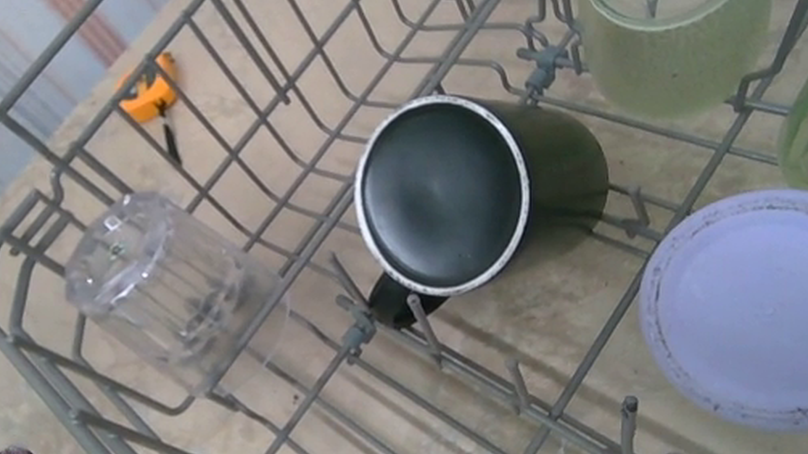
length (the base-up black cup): 4 inches
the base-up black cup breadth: 3 inches
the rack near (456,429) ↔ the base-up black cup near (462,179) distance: 5 inches
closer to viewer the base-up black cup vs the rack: the base-up black cup
